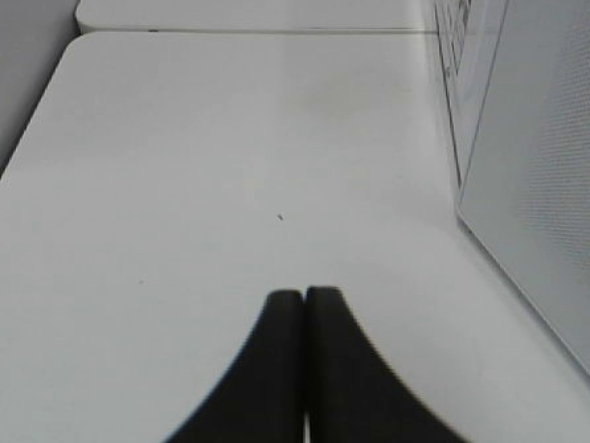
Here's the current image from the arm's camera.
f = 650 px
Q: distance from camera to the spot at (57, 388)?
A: Maybe 15.4in.
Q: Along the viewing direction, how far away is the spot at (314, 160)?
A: I'd say 20.0in.
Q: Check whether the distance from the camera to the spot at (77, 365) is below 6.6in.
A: No
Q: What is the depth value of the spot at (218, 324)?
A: Maybe 16.3in.
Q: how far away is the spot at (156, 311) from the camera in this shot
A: Maybe 16.6in.
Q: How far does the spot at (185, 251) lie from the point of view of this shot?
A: It's roughly 17.9in from the lens.
